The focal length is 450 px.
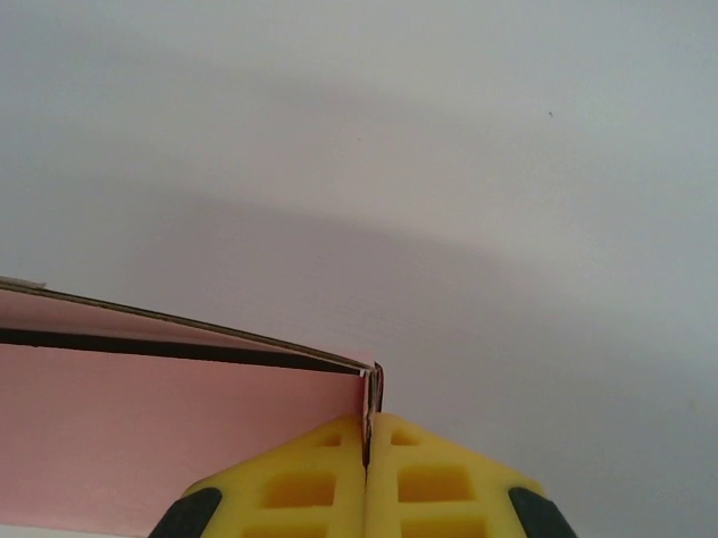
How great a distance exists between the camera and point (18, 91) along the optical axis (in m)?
0.30

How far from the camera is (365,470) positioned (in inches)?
2.72

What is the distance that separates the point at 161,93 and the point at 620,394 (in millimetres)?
319

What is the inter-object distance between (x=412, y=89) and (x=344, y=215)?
0.346 feet

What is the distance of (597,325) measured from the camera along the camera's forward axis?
8.38 inches

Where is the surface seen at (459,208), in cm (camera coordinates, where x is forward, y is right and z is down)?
(24.5, 5.6, -3.4)

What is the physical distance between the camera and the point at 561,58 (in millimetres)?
295

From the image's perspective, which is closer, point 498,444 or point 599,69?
point 498,444

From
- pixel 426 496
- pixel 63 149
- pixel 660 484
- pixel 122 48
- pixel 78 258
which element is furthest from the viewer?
pixel 122 48

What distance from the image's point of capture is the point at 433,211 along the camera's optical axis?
245mm

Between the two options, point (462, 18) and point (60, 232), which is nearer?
point (60, 232)

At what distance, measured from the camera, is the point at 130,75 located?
0.996ft

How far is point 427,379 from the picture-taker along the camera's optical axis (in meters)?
0.20

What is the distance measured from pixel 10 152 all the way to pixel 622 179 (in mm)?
369

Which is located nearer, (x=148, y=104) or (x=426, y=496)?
(x=426, y=496)

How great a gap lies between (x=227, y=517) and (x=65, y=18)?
1.346ft

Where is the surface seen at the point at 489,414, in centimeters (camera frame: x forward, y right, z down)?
(19.7, 5.8, 6.5)

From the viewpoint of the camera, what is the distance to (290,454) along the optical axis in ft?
0.24

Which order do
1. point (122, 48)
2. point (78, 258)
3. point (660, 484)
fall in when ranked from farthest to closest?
point (122, 48) → point (78, 258) → point (660, 484)

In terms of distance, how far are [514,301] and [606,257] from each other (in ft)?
0.18

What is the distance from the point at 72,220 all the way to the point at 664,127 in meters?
0.35

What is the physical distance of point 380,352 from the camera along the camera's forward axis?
0.693 feet

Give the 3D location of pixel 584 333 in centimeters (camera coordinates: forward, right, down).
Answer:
(21.1, 10.8, 3.1)
